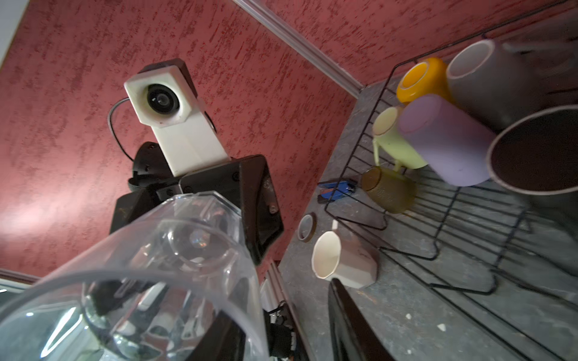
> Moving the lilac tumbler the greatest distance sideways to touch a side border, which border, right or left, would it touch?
Left
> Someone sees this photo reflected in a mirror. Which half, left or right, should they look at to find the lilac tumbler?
Left
